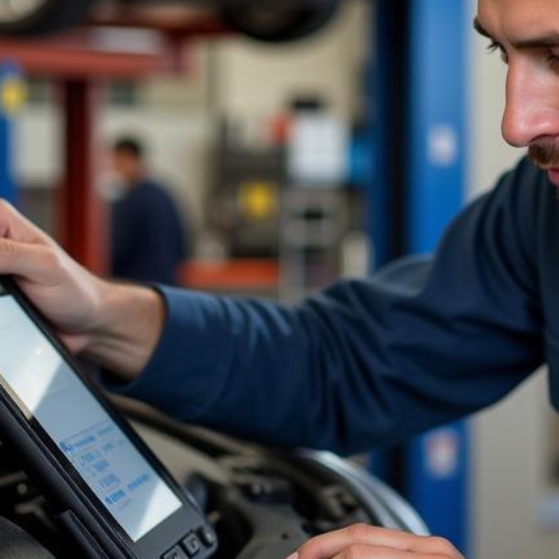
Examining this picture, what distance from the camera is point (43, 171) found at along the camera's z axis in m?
10.5

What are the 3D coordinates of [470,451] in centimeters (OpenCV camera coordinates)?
(51, 46, 392)

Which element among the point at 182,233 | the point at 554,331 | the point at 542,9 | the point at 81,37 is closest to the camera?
the point at 542,9

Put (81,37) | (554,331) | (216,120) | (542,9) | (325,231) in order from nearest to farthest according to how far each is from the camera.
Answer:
(542,9) → (554,331) → (81,37) → (325,231) → (216,120)

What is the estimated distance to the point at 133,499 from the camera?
47.2 inches

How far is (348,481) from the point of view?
149 cm

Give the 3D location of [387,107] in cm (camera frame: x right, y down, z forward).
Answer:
(29, -46, 394)

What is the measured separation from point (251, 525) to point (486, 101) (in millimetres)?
2737

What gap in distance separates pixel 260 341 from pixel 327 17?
277 cm

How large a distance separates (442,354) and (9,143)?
3858 millimetres

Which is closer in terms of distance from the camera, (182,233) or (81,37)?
(81,37)

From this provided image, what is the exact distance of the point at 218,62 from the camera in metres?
12.9

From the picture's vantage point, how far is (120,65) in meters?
4.51

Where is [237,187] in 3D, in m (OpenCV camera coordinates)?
(-0.31, -0.68, 10.92)

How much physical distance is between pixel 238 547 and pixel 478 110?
273 centimetres

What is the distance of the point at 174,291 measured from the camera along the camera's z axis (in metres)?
1.55

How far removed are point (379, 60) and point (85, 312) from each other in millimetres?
2625

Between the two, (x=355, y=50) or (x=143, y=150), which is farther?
(x=355, y=50)

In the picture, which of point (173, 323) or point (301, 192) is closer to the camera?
point (173, 323)

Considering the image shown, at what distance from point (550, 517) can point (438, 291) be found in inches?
111

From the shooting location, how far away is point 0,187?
206 inches

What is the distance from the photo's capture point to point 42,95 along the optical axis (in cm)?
1119

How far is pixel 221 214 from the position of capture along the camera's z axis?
11.0 metres
